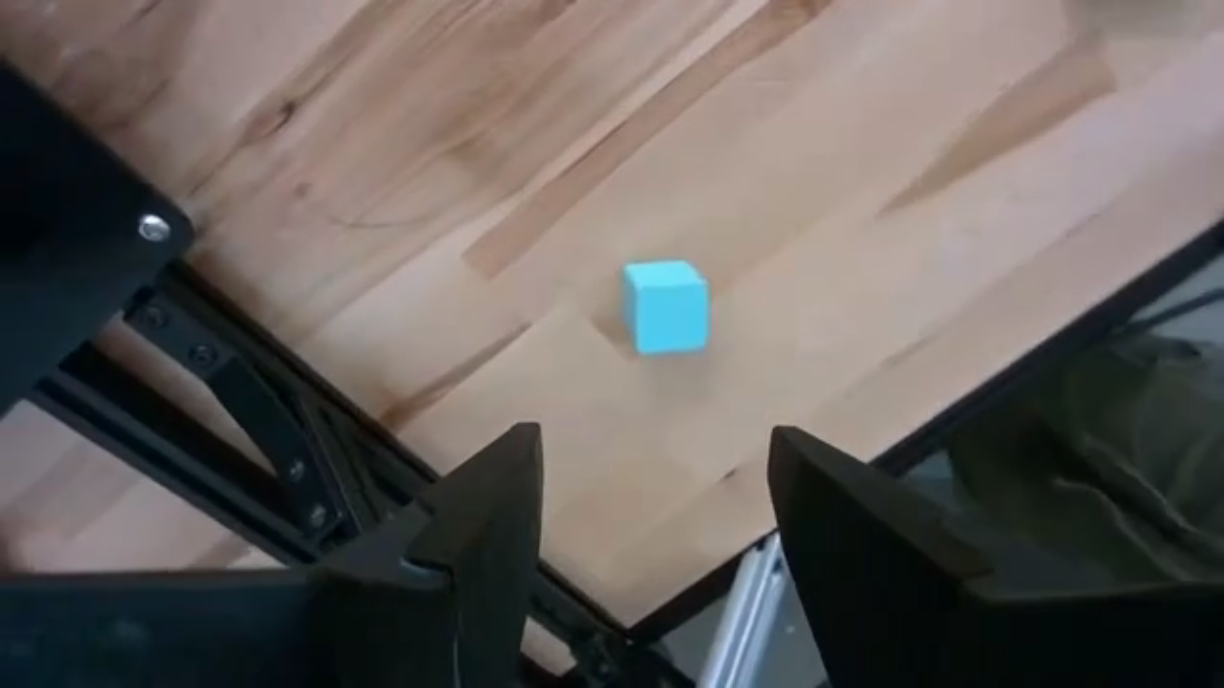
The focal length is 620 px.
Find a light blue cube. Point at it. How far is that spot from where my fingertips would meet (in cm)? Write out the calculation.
Where the fingertips would meet: at (673, 457), depth ≈ 11.0 cm
Light blue cube: at (666, 304), depth ≈ 24.9 cm
Forward = object depth - fingertip depth = 24.9 - 11.0 = 13.9 cm
Right of the fingertips ≈ 1.0 cm
Down from the fingertips ≈ -3.7 cm
Total distance = √(forward² + right² + down²) = √(13.9² + 1.0² + (-3.7)²) = 14.4 cm
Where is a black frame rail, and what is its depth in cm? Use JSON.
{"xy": [249, 400], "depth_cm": 23.4}
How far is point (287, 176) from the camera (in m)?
0.234
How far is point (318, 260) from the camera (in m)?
0.249
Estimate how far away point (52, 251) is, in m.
0.204
